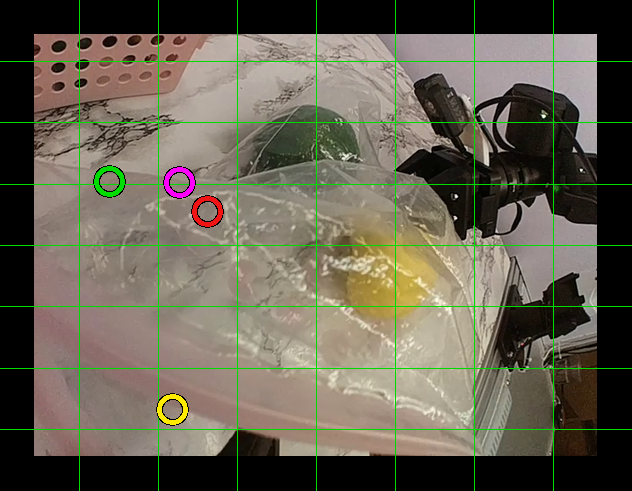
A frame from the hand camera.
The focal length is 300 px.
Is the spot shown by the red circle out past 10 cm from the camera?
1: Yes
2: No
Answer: 1
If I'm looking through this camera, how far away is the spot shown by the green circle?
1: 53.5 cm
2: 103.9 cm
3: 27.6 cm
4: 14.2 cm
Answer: 4
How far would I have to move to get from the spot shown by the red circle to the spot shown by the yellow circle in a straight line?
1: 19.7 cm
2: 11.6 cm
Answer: 2
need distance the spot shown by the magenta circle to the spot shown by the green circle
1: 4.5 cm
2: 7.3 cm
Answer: 1
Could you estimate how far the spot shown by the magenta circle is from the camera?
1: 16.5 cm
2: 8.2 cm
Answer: 1
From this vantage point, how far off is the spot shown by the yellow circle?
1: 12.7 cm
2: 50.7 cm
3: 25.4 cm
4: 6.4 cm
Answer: 1
